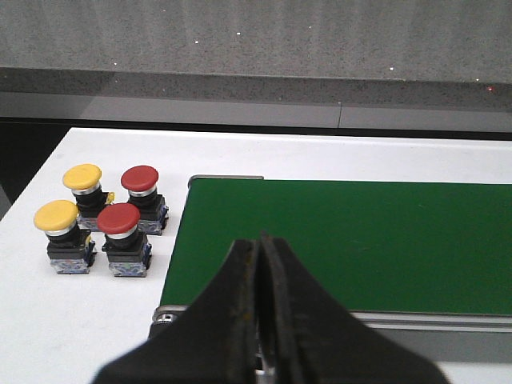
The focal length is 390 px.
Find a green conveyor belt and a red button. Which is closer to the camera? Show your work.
Green conveyor belt: at (392, 247), depth ≈ 34.3 cm
Red button: at (141, 178), depth ≈ 40.5 cm
Depths: 34.3 < 40.5
Answer: green conveyor belt
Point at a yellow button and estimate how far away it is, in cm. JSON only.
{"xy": [58, 215], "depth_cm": 36.4}
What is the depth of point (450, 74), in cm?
53.8
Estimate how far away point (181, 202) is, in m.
0.486
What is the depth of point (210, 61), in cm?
57.5
